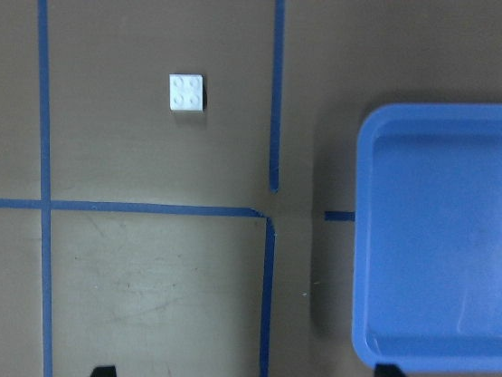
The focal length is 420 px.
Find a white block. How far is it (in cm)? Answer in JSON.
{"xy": [187, 92], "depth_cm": 41.6}
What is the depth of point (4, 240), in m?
0.452
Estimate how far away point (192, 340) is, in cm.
46.3
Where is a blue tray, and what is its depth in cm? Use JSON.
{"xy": [428, 280], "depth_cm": 44.4}
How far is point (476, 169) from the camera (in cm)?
42.6
